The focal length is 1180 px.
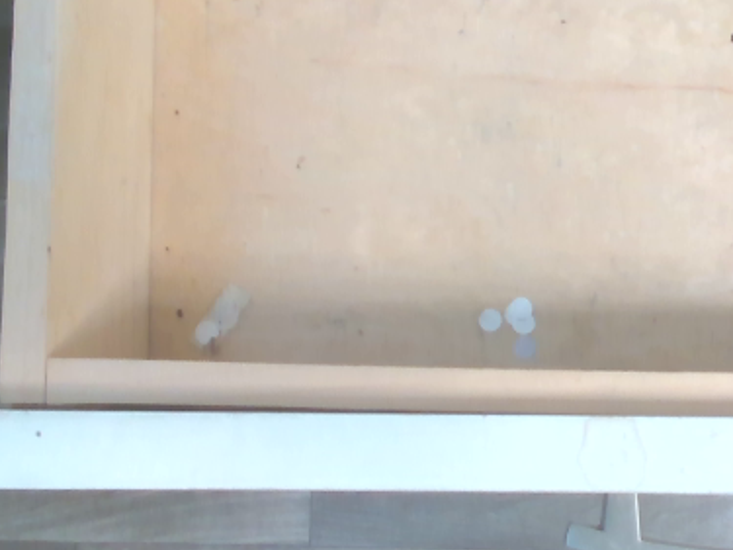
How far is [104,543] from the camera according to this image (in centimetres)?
116.1

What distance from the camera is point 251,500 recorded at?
1148 mm

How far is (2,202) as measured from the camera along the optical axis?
3.978 feet

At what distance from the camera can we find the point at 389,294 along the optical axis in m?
0.420

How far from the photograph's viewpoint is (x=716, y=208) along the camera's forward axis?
1.373 feet

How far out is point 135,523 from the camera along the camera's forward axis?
45.62 inches

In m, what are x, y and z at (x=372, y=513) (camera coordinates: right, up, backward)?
(0.005, -0.230, -1.133)

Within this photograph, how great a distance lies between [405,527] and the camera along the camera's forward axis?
3.698ft

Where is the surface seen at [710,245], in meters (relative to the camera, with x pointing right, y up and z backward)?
(0.123, 0.011, -0.416)

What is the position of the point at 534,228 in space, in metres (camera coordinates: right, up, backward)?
(0.060, 0.017, -0.421)

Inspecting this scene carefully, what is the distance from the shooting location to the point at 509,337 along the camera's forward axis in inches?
16.31

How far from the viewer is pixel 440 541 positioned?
44.16 inches
